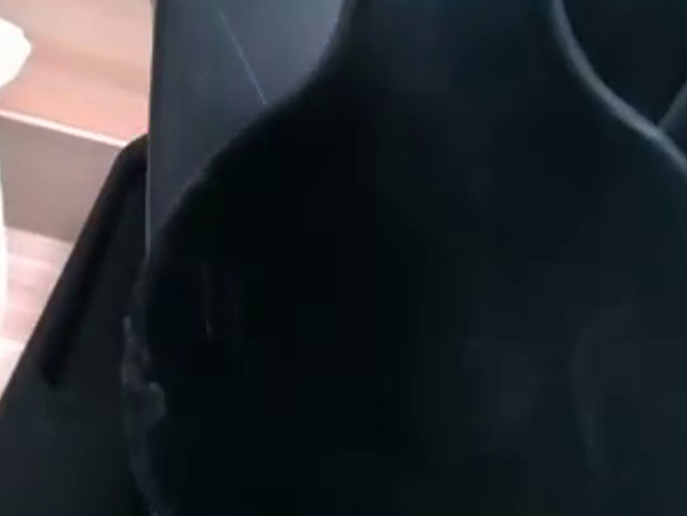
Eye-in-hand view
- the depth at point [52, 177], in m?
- 0.823 metres
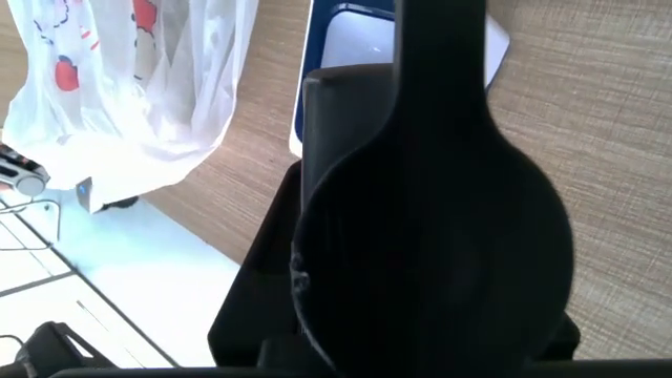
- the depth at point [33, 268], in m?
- 2.129 metres
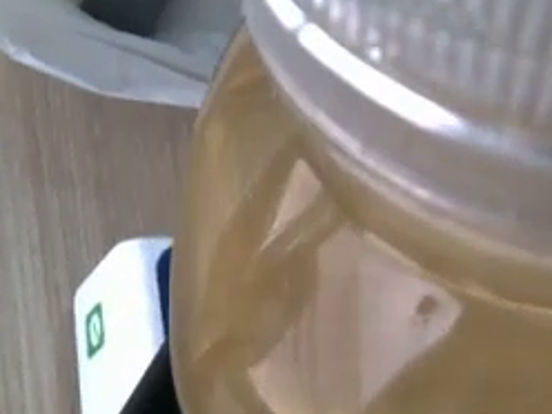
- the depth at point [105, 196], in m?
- 0.336 metres
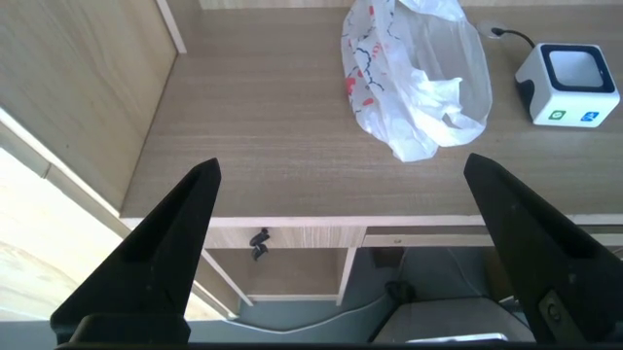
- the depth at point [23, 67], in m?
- 0.264 metres
